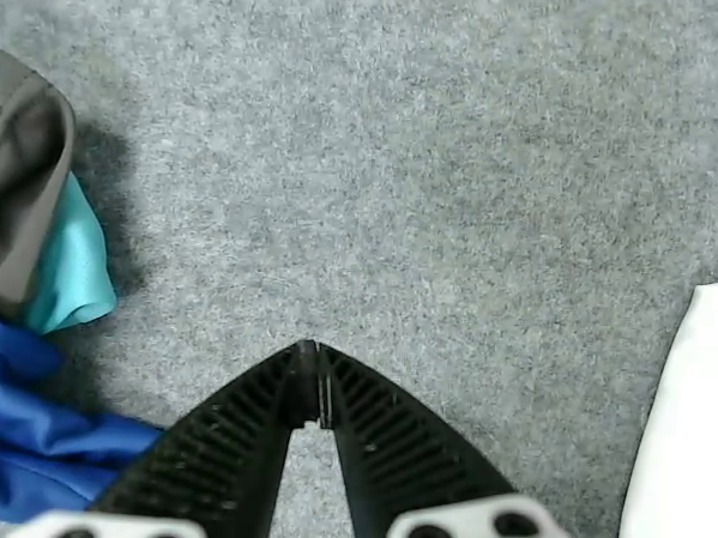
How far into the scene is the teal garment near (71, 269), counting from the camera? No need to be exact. Estimated at 19 cm.
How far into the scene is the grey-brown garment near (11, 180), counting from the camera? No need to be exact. Estimated at 18 cm.
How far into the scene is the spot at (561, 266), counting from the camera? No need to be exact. Estimated at 22 cm.
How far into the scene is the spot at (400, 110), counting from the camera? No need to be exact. Estimated at 21 cm.
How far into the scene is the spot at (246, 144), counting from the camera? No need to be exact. Estimated at 21 cm.
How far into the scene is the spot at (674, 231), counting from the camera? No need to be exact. Estimated at 22 cm.
